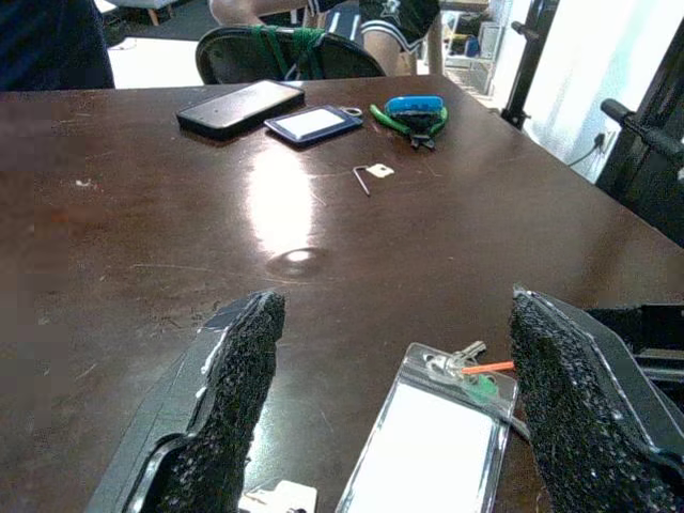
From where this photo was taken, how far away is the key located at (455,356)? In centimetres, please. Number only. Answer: 26.8
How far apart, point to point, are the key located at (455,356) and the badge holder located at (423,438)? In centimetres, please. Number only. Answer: 6.1
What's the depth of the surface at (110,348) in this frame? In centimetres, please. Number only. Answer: 26.4
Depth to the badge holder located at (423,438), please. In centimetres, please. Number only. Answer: 22.4
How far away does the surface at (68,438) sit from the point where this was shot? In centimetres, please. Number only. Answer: 21.8
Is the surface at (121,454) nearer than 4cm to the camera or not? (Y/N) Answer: N
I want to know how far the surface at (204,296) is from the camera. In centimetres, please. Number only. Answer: 30.2
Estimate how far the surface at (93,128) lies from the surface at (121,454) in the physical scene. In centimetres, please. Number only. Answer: 55.4
